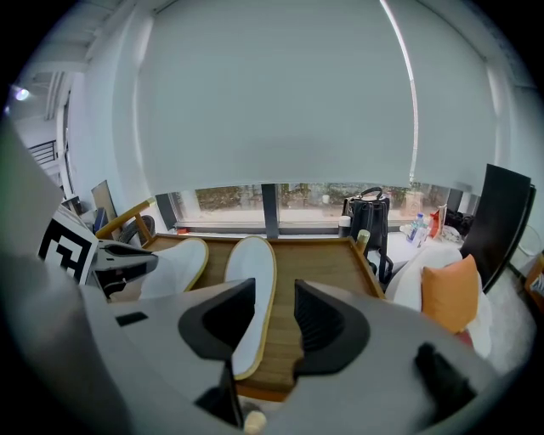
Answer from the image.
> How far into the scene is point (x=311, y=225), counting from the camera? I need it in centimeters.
about 85.6 centimeters
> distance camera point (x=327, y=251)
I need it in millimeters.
about 282 millimeters
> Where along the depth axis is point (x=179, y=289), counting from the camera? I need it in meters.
about 0.201 meters
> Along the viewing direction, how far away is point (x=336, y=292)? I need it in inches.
about 3.1 inches
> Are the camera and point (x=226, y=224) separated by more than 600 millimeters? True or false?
true
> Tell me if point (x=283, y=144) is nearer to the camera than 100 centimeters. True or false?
true
